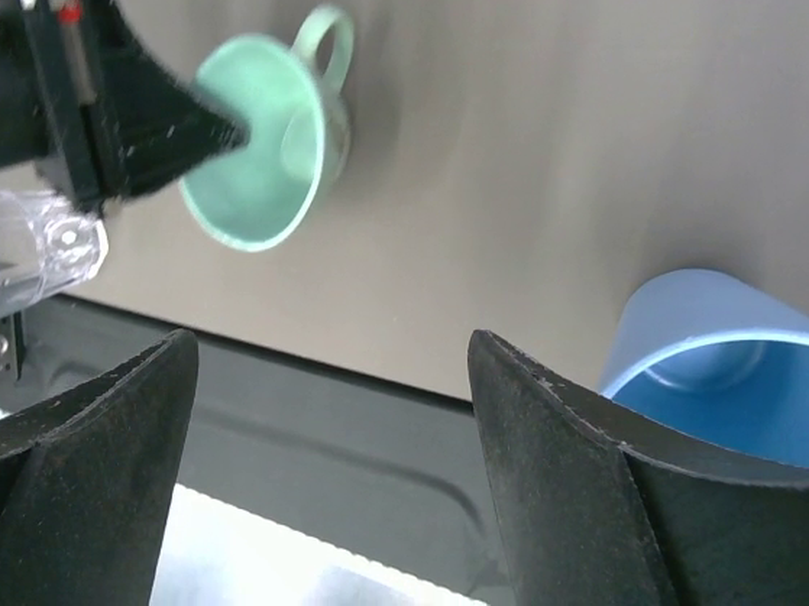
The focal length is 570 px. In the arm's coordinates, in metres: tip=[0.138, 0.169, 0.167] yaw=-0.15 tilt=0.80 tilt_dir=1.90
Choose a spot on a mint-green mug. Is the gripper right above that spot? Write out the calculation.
Mint-green mug: pixel (251, 194)
Going straight down, the gripper lands at: (467, 252)
Offset right in the picture: about -0.104 m
Offset up in the picture: about 0.029 m
Picture right, in the arm's axes = (cos(yaw), sin(yaw)) = (cos(-0.15), sin(-0.15)) = (0.989, -0.149)
Picture up, in the arm's axes = (-sin(yaw), cos(yaw)) = (0.149, 0.989)
Move = offset right * picture right + offset up * picture up = -0.104 * (0.989, -0.149) + 0.029 * (0.149, 0.989) = (-0.099, 0.044) m
Goal = tip + move = (0.138, 0.169) + (-0.099, 0.044) = (0.039, 0.213) m
Length of the move = sqrt((-0.099)^2 + 0.044^2) = 0.108 m
Lined up (within 0.02 m)? 0.108 >= 0.02, so no
